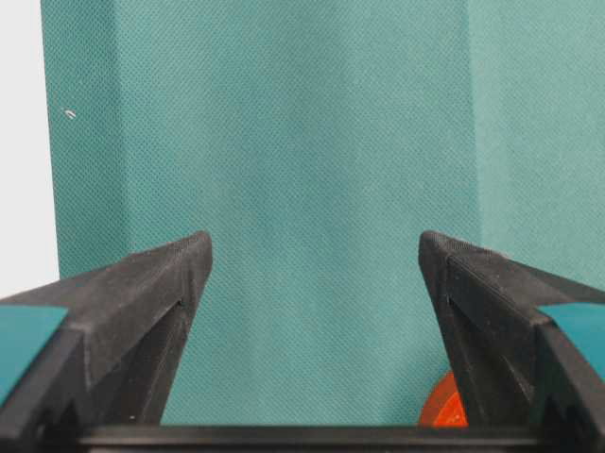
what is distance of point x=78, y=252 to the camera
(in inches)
The depth is 9 in.

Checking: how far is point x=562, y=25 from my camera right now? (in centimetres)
Its depth is about 22 cm.

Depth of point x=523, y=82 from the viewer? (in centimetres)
Its depth is about 22 cm.

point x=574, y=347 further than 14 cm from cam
No

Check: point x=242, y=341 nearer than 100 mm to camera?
No

